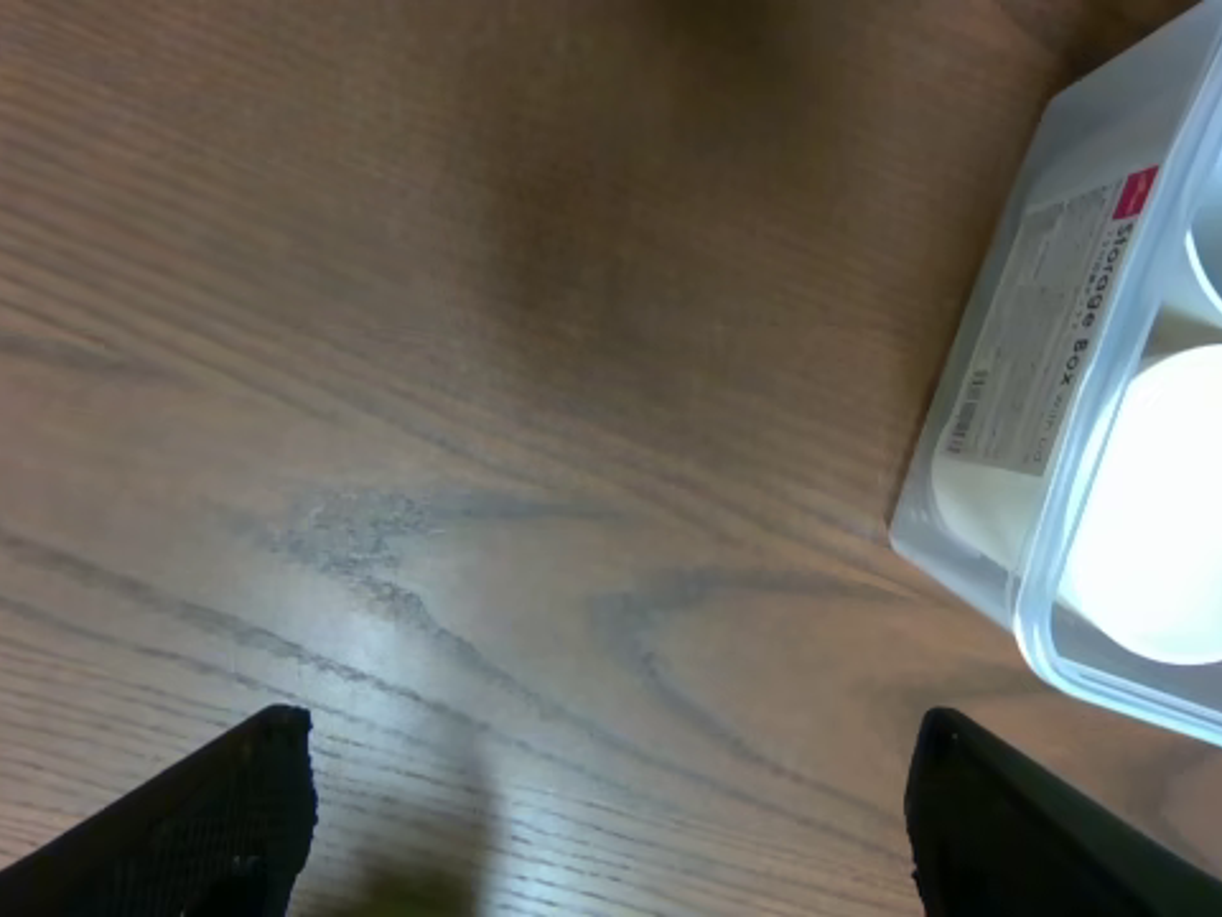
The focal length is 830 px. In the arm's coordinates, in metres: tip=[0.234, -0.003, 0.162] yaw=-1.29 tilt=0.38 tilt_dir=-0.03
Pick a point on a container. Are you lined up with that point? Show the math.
Container: at (1098, 189)
Where the gripper would land: (539, 519)
Offset right in the picture ≈ 0.141 m
Offset up in the picture ≈ 0.096 m
Picture right, in the arm's axes = (cos(yaw), sin(yaw)) = (cos(-1.29), sin(-1.29)) = (0.277, -0.961)
Picture up, in the arm's axes = (-sin(yaw), cos(yaw)) = (0.961, 0.277)
Move = offset right · picture right + offset up · picture up = 0.141 · (0.277, -0.961) + 0.096 · (0.961, 0.277) = (0.131, -0.109) m
Goal = tip + move = (0.234, -0.003) + (0.131, -0.109) = (0.365, -0.112) m
Distance to move = √(0.131² + (-0.109)²) = 0.170 m
Lined up (within 0.02 m)? 0.170 ≥ 0.02, so no
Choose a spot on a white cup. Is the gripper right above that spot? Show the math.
White cup: at (1213, 533)
Where the gripper would land: (539, 519)
Offset right in the picture ≈ 0.160 m
Offset up in the picture ≈ 0.009 m
Picture right, in the arm's axes = (cos(yaw), sin(yaw)) = (cos(-1.29), sin(-1.29)) = (0.277, -0.961)
Picture up, in the arm's axes = (-sin(yaw), cos(yaw)) = (0.961, 0.277)
Move = offset right · picture right + offset up · picture up = 0.160 · (0.277, -0.961) + 0.009 · (0.961, 0.277) = (0.053, -0.151) m
Goal = tip + move = (0.234, -0.003) + (0.053, -0.151) = (0.287, -0.154) m
Distance to move = √(0.053² + (-0.151)²) = 0.160 m
Lined up (within 0.02 m)? 0.160 ≥ 0.02, so no
